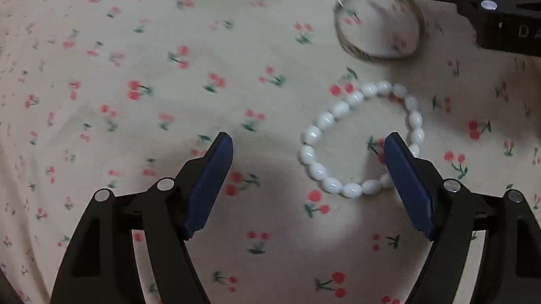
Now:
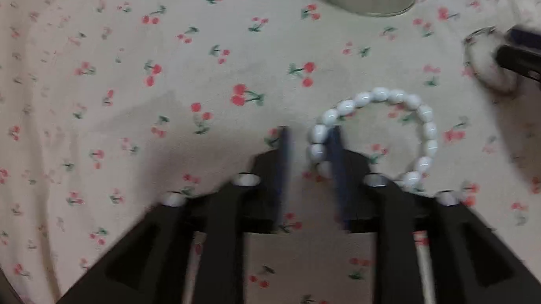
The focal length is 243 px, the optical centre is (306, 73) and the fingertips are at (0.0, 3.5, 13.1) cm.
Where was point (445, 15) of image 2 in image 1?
out of view
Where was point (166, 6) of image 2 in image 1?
[79, 30]
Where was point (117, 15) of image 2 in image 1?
[47, 48]
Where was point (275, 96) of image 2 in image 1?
[159, 84]
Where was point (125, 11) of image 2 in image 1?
[52, 42]
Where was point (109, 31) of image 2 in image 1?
[43, 63]
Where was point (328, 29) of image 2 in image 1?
[199, 13]
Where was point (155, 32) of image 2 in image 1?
[73, 53]
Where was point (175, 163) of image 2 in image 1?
[101, 161]
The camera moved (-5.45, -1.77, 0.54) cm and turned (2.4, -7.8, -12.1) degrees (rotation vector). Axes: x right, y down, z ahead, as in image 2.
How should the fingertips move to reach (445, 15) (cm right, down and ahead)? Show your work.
Match in image 1: out of view, so can't triangulate
Estimated depth ≈ 16.1 cm
Right of the camera ≈ 10.6 cm
Down from the camera ≈ -4.4 cm
From the fingertips = (right, down, depth) - fingertips = (10.6, -4.4, 16.1) - (0.0, 3.5, 13.1) = (10.6, -7.9, 3.0) cm
Is that point where the fingertips would close? no
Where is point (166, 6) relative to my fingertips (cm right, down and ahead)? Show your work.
Match in image 1: (79, 30)
Lens distortion: too large to triangulate
Estimated depth ≈ 15.3 cm
Right of the camera ≈ -10.3 cm
Down from the camera ≈ -4.9 cm
From the fingertips = (right, down, depth) - fingertips = (-10.3, -4.9, 15.3) - (0.0, 3.5, 13.1) = (-10.3, -8.4, 2.2) cm
Is that point where the fingertips would close? no
